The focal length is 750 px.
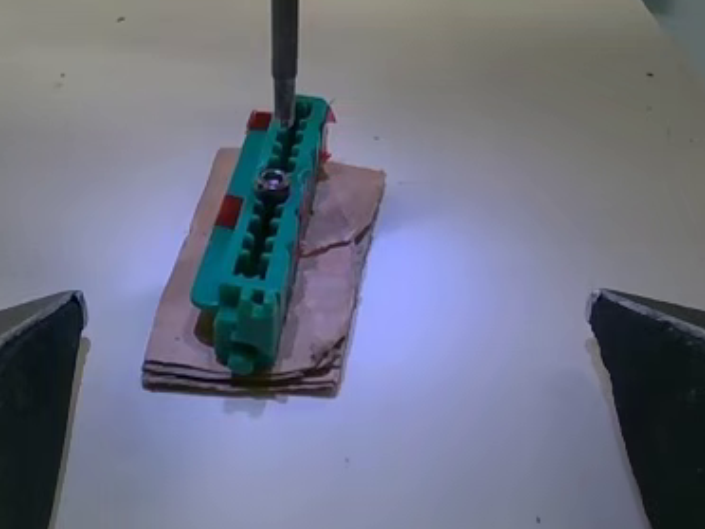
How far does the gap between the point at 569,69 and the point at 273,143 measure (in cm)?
7.8

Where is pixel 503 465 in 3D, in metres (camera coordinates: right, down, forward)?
(0.019, 0.025, 0.097)

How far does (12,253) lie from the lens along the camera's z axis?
11.5 centimetres

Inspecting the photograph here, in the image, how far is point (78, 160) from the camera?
13.1 centimetres

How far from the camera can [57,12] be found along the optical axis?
6.57 inches

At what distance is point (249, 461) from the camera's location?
0.09 metres

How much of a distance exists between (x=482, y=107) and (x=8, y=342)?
103 millimetres

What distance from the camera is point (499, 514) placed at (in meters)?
0.09

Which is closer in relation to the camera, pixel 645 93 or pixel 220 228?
pixel 220 228

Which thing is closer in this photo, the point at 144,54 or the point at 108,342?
the point at 108,342

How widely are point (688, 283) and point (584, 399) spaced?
30 mm

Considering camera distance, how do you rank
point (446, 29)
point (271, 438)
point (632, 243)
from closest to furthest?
point (271, 438), point (632, 243), point (446, 29)

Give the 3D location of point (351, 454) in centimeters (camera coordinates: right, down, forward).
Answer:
(0.0, 2.4, 9.6)

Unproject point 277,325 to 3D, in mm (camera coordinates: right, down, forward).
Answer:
(-10, 8, 100)

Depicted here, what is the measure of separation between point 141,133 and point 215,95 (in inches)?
0.71

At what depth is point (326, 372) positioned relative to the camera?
0.10m

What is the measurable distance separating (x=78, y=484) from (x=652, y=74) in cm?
13.8

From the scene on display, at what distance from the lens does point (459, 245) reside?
4.84 inches

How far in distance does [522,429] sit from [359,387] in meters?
0.02

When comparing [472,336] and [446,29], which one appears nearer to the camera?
[472,336]

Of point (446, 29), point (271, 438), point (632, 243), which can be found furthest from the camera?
point (446, 29)

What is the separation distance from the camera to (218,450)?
3.74 inches

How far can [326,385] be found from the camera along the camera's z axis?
102 mm
